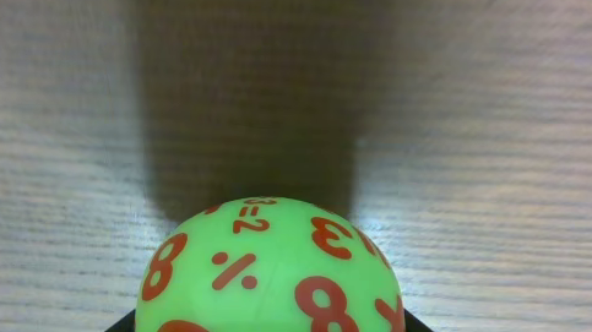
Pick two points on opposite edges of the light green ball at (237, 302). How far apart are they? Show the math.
Physical size ≈ 5.2 cm
Opposite edges: (137, 302), (401, 302)
Size in pixels = 401 - 137 = 264 px
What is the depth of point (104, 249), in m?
0.125
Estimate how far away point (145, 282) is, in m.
0.081
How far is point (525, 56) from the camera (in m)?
0.106
